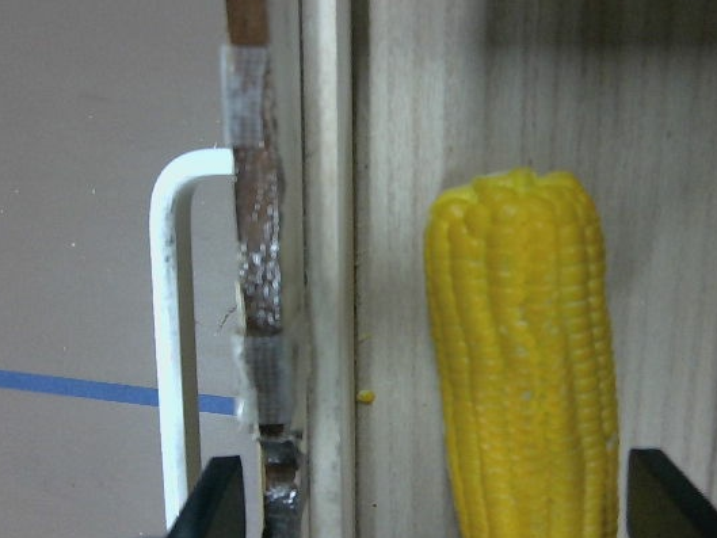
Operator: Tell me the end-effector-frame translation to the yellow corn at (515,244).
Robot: 2.3 cm right; 5.5 cm up; 1.4 cm forward
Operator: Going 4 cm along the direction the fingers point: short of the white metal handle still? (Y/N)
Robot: N
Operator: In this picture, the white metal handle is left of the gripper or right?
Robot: Left
